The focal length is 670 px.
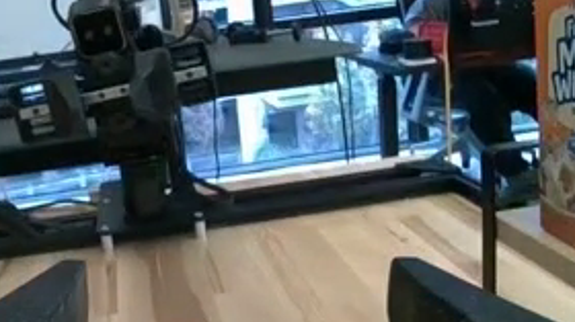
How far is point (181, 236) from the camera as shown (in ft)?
2.49

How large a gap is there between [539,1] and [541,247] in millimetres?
105

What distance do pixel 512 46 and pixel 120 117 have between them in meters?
2.12

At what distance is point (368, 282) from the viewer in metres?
0.62

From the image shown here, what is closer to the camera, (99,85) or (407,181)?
(99,85)

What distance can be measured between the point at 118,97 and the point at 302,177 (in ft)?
1.25

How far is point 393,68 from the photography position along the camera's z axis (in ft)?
8.46

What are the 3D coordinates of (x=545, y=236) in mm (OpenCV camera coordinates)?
(112, 34, 314)

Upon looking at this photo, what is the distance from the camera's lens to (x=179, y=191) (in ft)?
2.64

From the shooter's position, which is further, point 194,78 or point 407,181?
point 407,181

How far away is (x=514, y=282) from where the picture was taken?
0.60m

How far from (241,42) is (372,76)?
5.502 feet

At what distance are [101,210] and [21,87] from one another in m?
0.26

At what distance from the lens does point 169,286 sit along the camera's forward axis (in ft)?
2.07

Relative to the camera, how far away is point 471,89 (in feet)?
9.09

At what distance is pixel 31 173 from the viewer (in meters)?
1.08

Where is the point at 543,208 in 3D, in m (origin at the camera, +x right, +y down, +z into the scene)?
(0.112, 0.021, 0.317)

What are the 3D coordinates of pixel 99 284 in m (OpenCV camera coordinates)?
(-0.189, 0.124, 0.645)

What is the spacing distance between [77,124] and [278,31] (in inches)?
39.39

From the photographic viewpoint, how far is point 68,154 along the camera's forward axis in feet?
3.55
